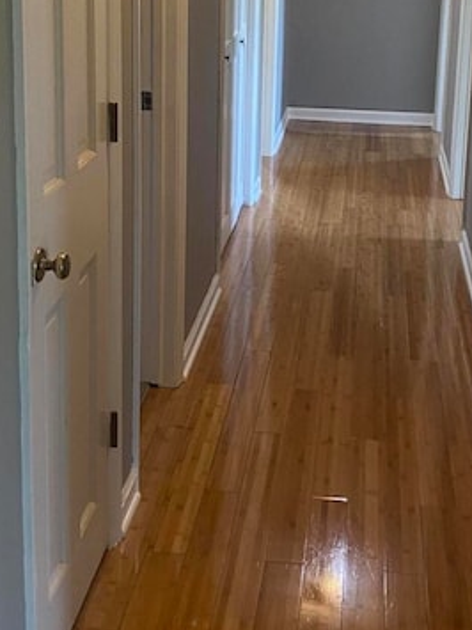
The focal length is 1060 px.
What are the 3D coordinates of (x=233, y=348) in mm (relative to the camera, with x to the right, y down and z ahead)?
(-7, 114, 3797)

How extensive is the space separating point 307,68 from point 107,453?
5363 mm

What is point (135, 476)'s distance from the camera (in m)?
2.84

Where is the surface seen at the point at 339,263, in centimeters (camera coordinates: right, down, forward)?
(46, -23, 467)

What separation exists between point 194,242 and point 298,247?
1.29m

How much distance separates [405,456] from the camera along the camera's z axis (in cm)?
314

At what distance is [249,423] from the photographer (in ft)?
10.8

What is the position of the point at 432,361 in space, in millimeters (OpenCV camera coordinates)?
(692, 160, 3754)

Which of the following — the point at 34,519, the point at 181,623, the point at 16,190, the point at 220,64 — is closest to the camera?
the point at 16,190

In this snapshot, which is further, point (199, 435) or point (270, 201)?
point (270, 201)

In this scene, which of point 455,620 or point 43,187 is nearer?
point 43,187

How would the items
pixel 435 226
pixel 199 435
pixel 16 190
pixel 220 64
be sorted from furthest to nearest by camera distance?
pixel 435 226, pixel 220 64, pixel 199 435, pixel 16 190

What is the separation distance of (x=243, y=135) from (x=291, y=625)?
3.19m

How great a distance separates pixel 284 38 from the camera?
7.27 meters

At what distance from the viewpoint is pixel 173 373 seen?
11.4 feet

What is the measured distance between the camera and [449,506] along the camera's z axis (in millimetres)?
2887

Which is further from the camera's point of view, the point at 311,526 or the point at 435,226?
the point at 435,226

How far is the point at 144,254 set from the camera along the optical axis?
3.27 metres

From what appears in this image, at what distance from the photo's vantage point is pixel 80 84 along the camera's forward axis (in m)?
2.06

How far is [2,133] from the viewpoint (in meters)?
1.62

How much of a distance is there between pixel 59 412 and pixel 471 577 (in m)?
1.10

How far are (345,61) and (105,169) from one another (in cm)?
539

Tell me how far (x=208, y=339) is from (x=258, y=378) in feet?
1.13
